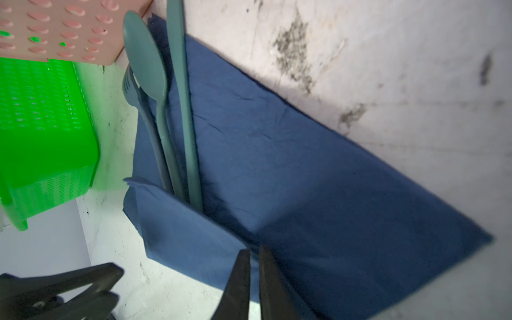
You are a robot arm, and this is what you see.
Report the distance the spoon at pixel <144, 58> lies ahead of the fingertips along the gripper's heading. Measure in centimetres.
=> Still 7.6 centimetres.
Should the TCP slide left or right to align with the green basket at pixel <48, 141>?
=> That's left.
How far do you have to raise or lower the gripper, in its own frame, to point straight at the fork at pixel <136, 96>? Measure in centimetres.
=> Jog 6.3 centimetres up.
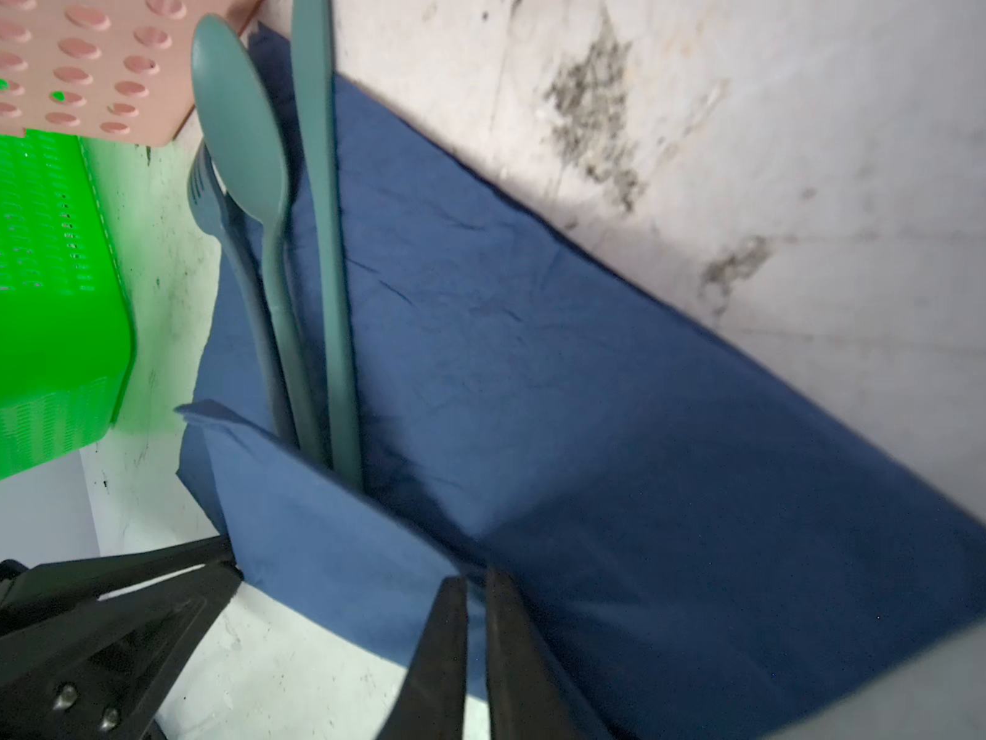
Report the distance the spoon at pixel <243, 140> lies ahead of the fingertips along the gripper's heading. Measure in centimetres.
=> Still 7.7 centimetres.
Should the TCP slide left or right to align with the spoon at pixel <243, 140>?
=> That's left.
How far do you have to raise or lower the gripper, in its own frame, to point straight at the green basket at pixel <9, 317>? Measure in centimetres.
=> Jog 0.4 centimetres up.
